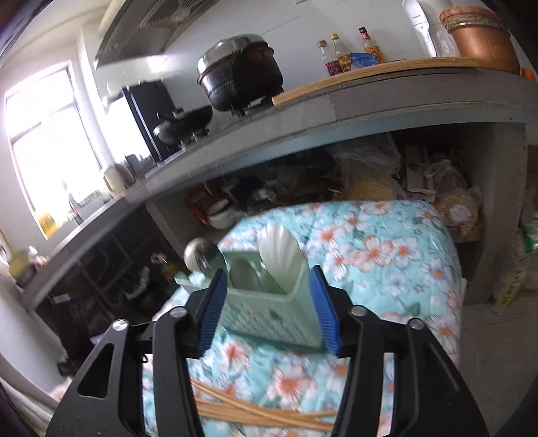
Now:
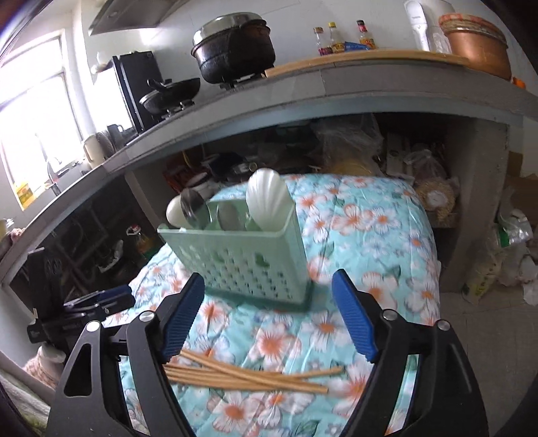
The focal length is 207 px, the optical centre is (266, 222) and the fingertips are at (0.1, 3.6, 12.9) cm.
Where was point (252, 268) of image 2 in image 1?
[267, 319]
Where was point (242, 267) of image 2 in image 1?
[258, 317]
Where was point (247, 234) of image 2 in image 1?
[259, 296]
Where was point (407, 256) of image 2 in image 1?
[427, 291]
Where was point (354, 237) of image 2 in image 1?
[374, 274]
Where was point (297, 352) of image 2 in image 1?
[313, 392]
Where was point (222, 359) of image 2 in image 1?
[242, 397]
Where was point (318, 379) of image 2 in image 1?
[331, 419]
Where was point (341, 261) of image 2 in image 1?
[360, 300]
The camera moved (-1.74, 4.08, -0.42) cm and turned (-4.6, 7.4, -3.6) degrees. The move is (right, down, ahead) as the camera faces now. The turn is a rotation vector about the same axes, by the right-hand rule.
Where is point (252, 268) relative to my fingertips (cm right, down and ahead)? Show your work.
Same point in image 1: (267, 319)
Lens distortion: too large to triangulate
Depth ≈ 22.9 cm
Right of the camera = (x - centre x) * depth / focal length = (252 - 266) * 22.9 / 207 = -1.5 cm
Down from the camera = (y - centre y) * depth / focal length = (268 - 222) * 22.9 / 207 = 5.1 cm
Offset = (right, down, depth) - fingertips = (-1.5, 5.1, 22.9) - (0.1, 3.6, 12.9) = (-1.6, 1.5, 10.0) cm
Between the fingers? no
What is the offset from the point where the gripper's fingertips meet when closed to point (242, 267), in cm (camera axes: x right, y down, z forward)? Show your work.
Same point in image 1: (258, 317)
Lens distortion: too large to triangulate
Depth ≈ 23.4 cm
Right of the camera = (x - centre x) * depth / focal length = (242 - 266) * 23.4 / 207 = -2.7 cm
Down from the camera = (y - centre y) * depth / focal length = (267 - 222) * 23.4 / 207 = 5.1 cm
Offset = (right, down, depth) - fingertips = (-2.7, 5.1, 23.4) - (0.1, 3.6, 12.9) = (-2.8, 1.5, 10.5) cm
Between the fingers? no
